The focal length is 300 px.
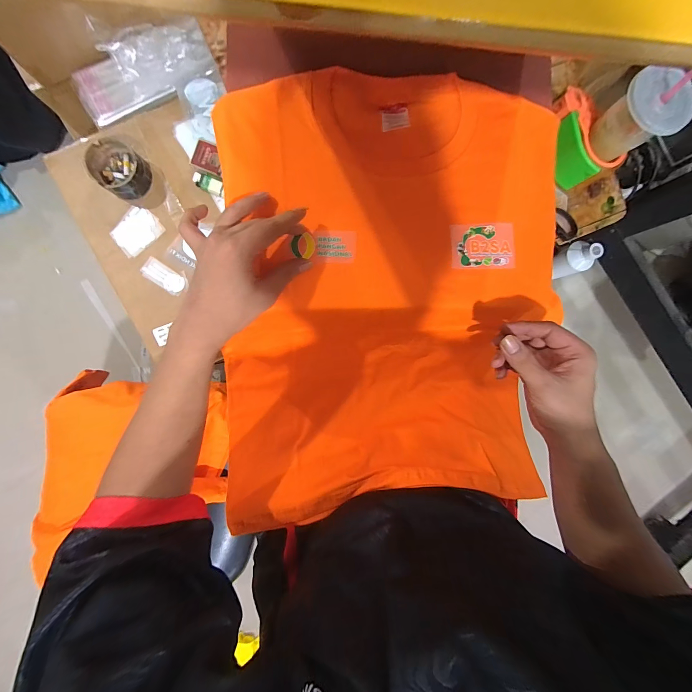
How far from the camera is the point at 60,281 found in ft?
3.773

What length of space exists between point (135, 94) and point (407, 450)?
0.875m

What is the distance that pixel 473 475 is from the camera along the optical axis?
0.418 m

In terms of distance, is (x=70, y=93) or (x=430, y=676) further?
(x=70, y=93)

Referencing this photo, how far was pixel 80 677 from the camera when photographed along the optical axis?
0.181 m

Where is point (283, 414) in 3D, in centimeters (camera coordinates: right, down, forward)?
(-9.6, 10.6, 46.2)

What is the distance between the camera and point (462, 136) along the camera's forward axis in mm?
351

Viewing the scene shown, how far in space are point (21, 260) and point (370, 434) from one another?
4.639 feet

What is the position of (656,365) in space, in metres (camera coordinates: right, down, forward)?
(1.237, 0.076, 1.205)

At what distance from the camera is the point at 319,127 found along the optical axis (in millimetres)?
337

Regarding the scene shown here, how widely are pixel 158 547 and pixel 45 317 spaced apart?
1.368m

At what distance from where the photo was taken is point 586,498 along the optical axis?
313mm

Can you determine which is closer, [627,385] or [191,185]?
[191,185]

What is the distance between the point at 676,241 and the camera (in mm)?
1124

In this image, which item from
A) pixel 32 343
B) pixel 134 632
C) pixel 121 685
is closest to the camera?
pixel 121 685

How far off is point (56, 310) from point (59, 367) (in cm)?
24.3

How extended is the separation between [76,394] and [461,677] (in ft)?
2.636

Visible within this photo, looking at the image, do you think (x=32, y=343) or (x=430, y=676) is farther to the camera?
(x=32, y=343)

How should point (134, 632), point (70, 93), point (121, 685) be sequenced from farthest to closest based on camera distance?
point (70, 93) → point (134, 632) → point (121, 685)

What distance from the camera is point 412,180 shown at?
1.107 ft

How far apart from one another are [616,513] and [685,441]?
1.472m

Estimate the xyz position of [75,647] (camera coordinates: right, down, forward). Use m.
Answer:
(-0.177, 0.198, 0.198)

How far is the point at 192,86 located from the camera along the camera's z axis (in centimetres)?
57.0
